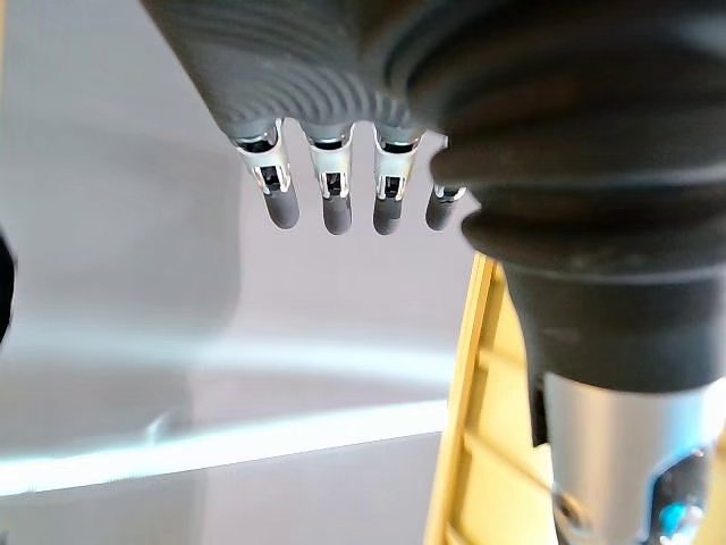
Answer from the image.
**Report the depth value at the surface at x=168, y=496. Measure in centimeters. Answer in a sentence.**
The camera is separated from the surface at x=168, y=496 by 66.5 cm.

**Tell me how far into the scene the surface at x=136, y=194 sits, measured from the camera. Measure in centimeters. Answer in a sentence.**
From where the picture was taken, the surface at x=136, y=194 is about 55.2 cm away.

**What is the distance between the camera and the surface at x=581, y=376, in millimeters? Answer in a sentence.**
The distance from the camera to the surface at x=581, y=376 is 69 mm.

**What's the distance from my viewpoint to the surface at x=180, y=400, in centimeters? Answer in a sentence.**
The range from the camera to the surface at x=180, y=400 is 64.3 cm.

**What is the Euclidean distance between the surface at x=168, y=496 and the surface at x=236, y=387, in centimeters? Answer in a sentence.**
The vector from the surface at x=168, y=496 to the surface at x=236, y=387 has a length of 24.1 cm.

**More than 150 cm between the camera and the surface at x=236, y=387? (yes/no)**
No.

